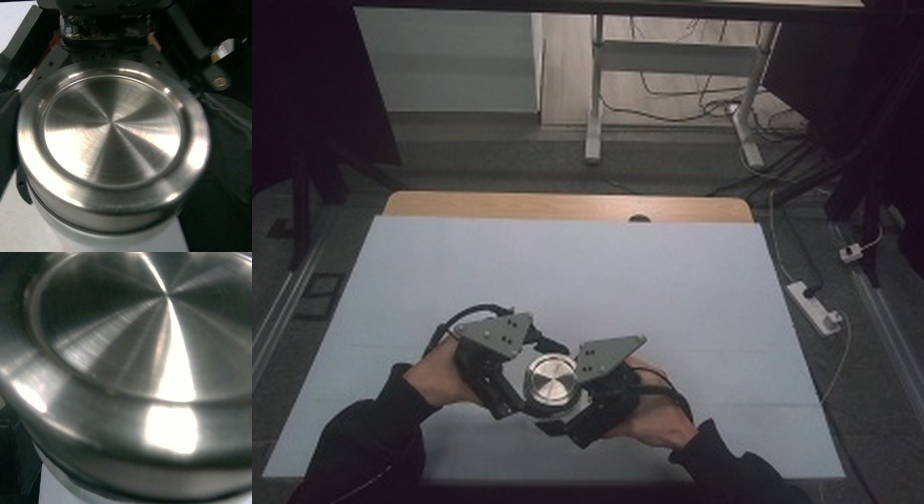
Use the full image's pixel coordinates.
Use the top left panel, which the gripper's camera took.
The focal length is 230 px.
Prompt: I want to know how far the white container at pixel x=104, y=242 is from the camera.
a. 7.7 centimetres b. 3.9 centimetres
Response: a. 7.7 centimetres

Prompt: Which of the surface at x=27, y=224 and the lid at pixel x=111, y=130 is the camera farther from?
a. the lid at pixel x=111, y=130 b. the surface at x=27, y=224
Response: b. the surface at x=27, y=224

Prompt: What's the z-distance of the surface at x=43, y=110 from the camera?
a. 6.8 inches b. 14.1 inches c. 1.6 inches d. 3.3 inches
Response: d. 3.3 inches

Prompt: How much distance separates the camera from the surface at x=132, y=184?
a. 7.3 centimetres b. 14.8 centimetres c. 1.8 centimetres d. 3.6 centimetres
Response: a. 7.3 centimetres

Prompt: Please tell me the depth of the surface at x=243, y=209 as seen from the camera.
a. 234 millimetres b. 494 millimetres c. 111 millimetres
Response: a. 234 millimetres

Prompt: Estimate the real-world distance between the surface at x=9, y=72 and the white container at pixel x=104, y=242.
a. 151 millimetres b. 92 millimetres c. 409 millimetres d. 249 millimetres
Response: b. 92 millimetres

